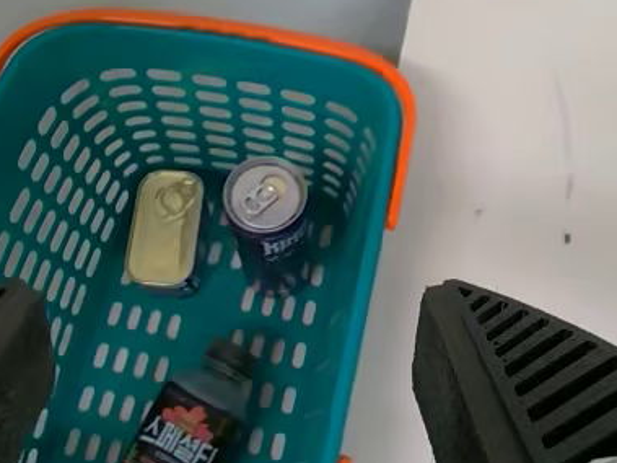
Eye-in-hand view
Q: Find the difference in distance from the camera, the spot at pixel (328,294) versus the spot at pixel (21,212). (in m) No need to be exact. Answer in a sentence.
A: Relative to the spot at pixel (21,212), the spot at pixel (328,294) is further back by 0.11 meters.
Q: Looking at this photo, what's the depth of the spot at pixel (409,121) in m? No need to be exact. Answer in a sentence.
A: The range from the camera to the spot at pixel (409,121) is 0.37 meters.
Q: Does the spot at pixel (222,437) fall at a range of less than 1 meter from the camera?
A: Yes
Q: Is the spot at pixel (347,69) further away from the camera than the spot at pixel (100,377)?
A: No
